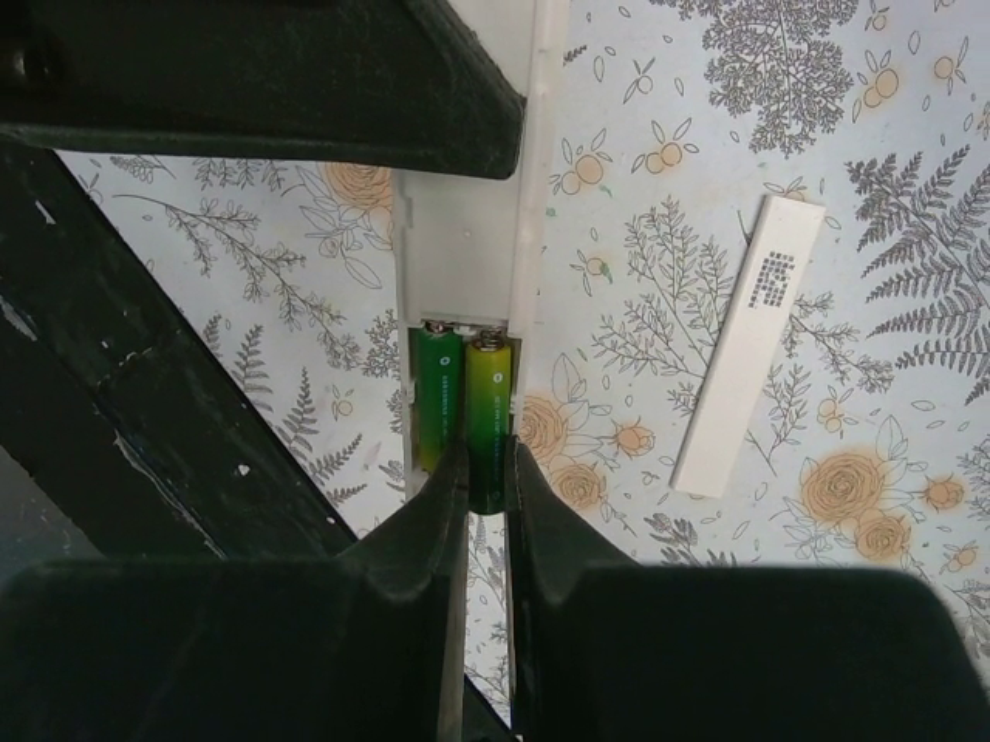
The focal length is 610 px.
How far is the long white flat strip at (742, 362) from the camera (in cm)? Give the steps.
Physical size ≈ 15.1 cm
Edge pixels: (698, 495), (796, 200)
Size in the image = √((796 − 698)² + (495 − 200)²) = 311 px
Depth = focal length × physical size ÷ size in the image = 610 × 15.1 ÷ 311 = 29.6 cm
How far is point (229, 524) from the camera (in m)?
0.323
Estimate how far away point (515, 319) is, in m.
0.126
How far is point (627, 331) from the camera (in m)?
0.292
